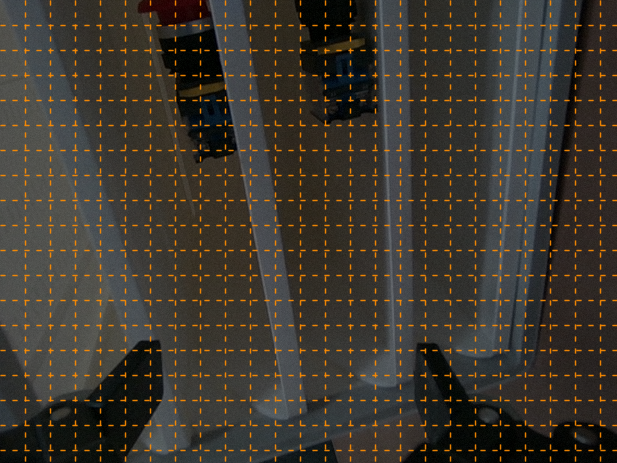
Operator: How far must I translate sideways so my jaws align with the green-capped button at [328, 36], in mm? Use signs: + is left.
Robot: -16
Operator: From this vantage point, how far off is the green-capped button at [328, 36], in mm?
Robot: 204
